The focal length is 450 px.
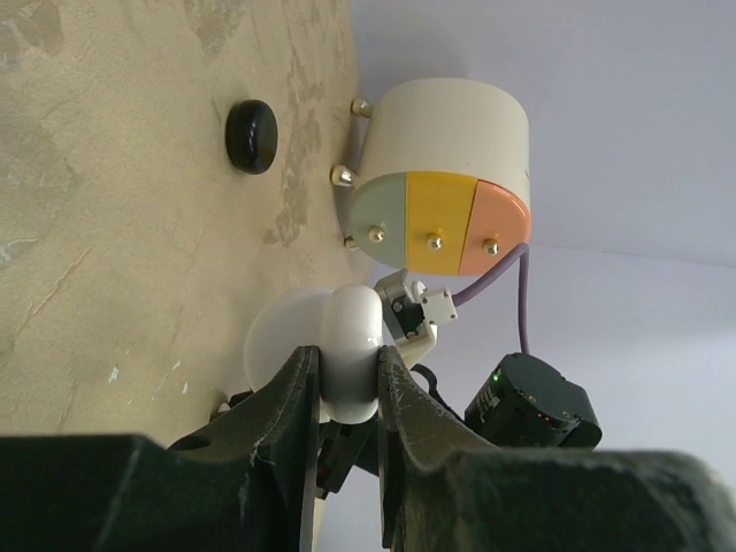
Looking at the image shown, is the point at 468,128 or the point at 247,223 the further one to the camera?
the point at 468,128

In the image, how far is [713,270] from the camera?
981 millimetres

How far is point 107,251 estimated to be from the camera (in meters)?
0.199

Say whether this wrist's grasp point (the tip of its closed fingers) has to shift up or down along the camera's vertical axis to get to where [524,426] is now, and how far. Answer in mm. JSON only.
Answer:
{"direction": "down", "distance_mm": 59}

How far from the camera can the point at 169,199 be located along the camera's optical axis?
239mm

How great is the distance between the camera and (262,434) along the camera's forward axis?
0.254ft

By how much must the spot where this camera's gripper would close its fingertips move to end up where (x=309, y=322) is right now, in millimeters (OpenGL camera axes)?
(-15, 10, -13)

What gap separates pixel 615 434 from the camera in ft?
2.838

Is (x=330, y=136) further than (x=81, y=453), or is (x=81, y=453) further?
(x=330, y=136)

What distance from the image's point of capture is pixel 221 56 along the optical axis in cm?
27.1

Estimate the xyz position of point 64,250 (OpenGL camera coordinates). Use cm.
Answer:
(-12.3, 1.2, -17.6)

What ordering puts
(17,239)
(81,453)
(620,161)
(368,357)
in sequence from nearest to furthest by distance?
1. (81,453)
2. (368,357)
3. (17,239)
4. (620,161)

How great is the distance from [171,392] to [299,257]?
0.770ft

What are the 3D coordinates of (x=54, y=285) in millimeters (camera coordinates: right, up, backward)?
(-125, -2, -174)

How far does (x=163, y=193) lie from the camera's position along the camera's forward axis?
0.234 meters

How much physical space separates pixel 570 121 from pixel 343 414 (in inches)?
26.83

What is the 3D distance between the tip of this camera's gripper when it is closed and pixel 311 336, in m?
0.019

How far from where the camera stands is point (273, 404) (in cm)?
9.3

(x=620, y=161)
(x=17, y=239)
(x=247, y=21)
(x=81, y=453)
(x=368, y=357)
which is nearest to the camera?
(x=81, y=453)

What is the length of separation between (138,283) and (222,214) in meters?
0.090

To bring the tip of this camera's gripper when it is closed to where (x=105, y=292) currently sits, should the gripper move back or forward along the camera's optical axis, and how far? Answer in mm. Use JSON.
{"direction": "forward", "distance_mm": 53}

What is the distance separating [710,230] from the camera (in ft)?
2.826

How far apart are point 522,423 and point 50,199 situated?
25.2cm

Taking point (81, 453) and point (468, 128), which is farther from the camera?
point (468, 128)

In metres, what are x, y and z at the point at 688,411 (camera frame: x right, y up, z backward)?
(0.624, -0.260, -0.877)

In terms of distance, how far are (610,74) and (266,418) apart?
26.12 inches

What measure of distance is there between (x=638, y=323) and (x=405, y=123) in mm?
716
